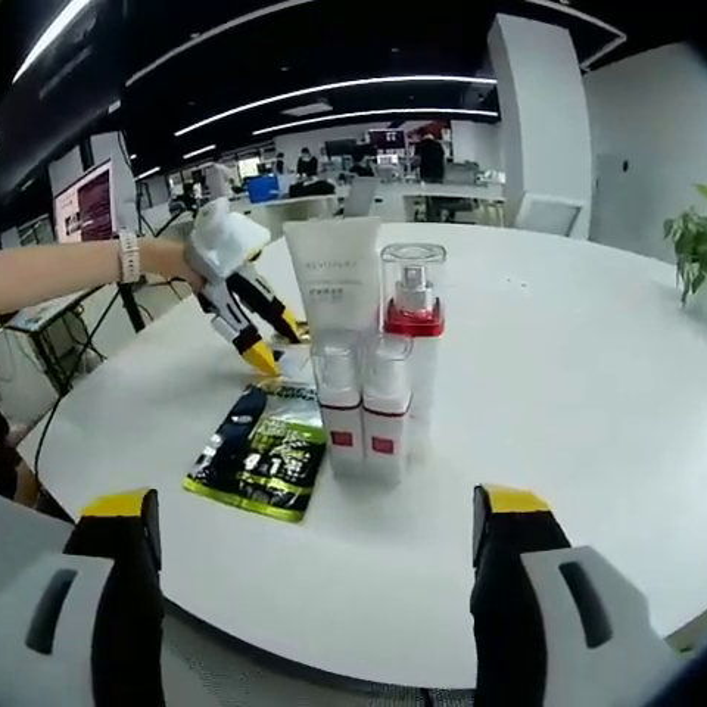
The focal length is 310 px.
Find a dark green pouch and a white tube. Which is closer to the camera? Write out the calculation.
Dark green pouch: at (262, 449), depth ~ 26.8 cm
White tube: at (335, 287), depth ~ 18.6 cm
Depths: 18.6 < 26.8
Answer: white tube
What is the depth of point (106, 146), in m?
2.842
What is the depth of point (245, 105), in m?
3.605
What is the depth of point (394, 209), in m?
2.100
